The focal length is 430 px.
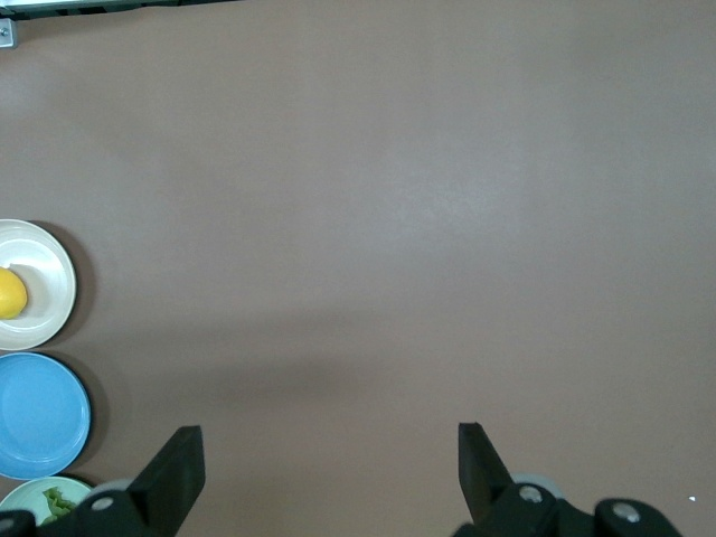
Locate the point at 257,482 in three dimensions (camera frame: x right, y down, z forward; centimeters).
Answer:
(-16.0, 32.9, 66.6)

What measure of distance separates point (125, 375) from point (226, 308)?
19.3 centimetres

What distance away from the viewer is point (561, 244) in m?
0.626

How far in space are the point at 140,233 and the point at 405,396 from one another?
0.471 meters

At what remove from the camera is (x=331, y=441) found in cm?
65.7

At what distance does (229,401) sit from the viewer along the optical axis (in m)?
0.662

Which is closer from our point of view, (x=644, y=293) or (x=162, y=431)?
(x=644, y=293)

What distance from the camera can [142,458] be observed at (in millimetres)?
673

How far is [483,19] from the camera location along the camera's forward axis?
614 mm

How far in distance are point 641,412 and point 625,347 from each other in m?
0.100

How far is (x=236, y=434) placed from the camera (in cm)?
66.4

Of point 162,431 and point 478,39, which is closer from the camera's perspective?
point 478,39

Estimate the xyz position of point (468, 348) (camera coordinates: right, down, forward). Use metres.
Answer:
(0.159, 0.116, 0.641)

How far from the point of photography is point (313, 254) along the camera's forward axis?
0.644 metres

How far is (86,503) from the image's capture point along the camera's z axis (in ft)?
0.336

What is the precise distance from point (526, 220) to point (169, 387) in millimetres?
594

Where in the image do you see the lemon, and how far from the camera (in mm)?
(9, 293), 617 mm
